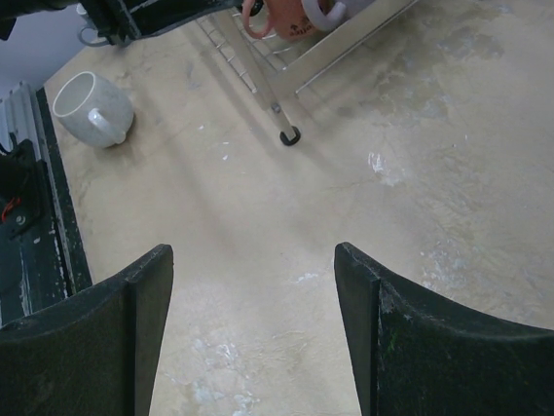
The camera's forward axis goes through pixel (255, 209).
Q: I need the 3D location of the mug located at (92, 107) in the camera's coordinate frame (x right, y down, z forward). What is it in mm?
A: (-219, -136, 507)
